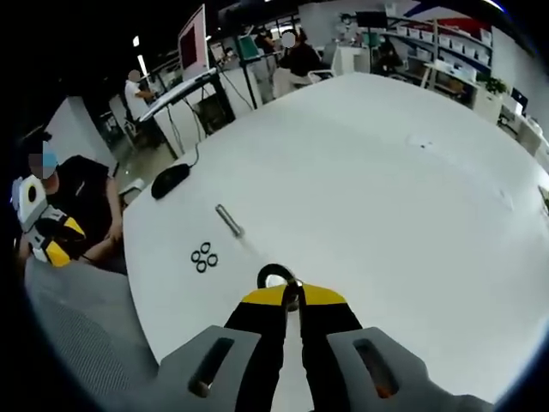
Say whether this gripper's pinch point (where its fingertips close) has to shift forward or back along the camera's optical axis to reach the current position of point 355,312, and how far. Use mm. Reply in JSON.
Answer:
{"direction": "forward", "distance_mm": 25}

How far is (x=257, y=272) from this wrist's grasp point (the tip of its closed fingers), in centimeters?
9.2

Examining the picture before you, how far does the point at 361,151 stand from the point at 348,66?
354.1cm

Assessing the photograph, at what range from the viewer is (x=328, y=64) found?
162.1cm

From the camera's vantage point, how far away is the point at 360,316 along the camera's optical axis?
0.490 ft

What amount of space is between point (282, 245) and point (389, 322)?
0.512 feet

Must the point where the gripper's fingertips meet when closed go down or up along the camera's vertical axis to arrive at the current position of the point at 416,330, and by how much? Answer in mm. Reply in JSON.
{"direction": "down", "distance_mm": 77}

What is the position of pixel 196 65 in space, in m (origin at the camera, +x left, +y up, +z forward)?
(0.307, 0.468, 0.414)

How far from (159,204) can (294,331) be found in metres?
0.365

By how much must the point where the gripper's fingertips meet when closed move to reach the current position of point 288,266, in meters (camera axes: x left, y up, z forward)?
(0.011, -0.015, 0.074)

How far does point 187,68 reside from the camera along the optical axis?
472 millimetres

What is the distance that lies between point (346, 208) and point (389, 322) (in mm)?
155

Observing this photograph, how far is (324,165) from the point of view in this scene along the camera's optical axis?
0.972ft

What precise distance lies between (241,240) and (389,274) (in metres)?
0.189

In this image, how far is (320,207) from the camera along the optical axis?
0.804 feet

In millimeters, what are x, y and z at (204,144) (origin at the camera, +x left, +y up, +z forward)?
(234, 169, 448)

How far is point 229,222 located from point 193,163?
269 mm

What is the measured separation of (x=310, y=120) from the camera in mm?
411

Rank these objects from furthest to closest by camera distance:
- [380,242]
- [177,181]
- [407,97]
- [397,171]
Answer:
[407,97], [177,181], [397,171], [380,242]

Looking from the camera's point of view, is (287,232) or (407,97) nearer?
(287,232)

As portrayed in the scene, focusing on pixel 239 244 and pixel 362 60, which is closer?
pixel 239 244

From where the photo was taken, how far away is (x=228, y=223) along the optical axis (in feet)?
0.711

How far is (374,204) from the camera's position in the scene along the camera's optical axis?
0.229 metres

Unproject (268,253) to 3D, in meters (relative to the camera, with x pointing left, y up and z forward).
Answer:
(0.024, -0.059, 0.216)

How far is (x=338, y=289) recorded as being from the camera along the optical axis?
0.173 meters

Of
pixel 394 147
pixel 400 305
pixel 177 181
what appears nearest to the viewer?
pixel 400 305

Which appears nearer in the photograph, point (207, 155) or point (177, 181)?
point (177, 181)
